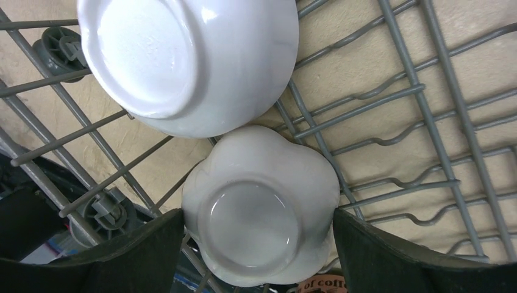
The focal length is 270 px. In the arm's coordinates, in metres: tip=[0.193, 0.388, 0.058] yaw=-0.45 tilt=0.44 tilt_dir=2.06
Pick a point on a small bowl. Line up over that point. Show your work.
Small bowl: at (191, 59)
Spot straight below the gripper: (258, 215)
Gap right in the image ≈ -0.021 m
Gap up in the image ≈ 0.083 m
Image right, in the arm's axes = (cos(yaw), sin(yaw)) = (cos(-0.45), sin(-0.45)) = (0.900, -0.435)
Image up, in the arm's axes = (-sin(yaw), cos(yaw)) = (0.435, 0.900)
Move = gap right × image right + gap up × image up = -0.021 × (0.900, -0.435) + 0.083 × (0.435, 0.900) = (0.017, 0.084) m
Target = tip + move = (0.193, 0.388) + (0.017, 0.084) = (0.210, 0.472) m
Distance to move = √(0.017² + 0.084²) = 0.086 m
Already lined up (within 0.02 m)? 0.086 ≥ 0.02, so no
